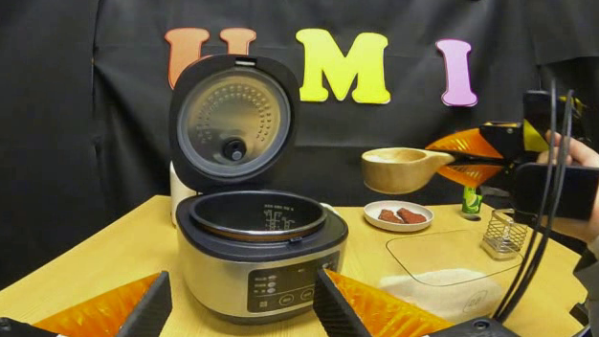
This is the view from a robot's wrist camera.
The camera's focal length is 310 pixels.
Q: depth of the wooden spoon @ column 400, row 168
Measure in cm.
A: Maybe 30.7 cm.
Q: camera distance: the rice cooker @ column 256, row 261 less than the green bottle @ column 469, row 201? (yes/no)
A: yes
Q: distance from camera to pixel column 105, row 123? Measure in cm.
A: It's 90.2 cm away.
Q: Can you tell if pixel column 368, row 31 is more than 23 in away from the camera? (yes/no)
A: yes
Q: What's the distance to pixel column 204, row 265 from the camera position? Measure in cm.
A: Looks like 32.3 cm.
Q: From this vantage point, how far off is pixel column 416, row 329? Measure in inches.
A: Around 3.8 in.
